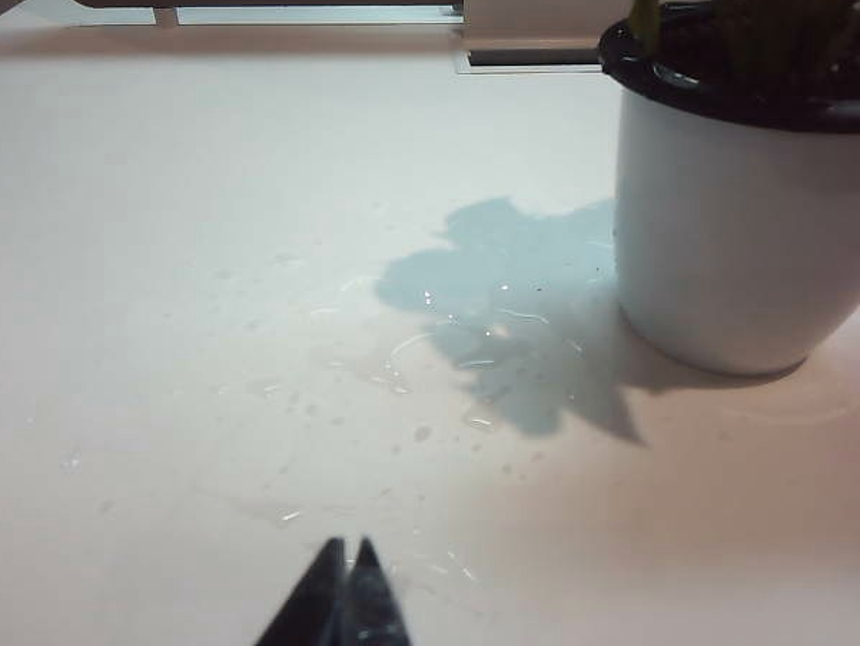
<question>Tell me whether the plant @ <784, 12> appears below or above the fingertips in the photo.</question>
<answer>above</answer>
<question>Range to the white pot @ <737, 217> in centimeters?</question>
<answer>22.8</answer>
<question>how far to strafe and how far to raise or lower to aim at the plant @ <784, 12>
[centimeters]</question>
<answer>right 13.3 and up 5.9</answer>
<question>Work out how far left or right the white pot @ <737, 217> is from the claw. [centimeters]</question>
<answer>right 12.1</answer>
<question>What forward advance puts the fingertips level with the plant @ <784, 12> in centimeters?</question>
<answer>17.6</answer>
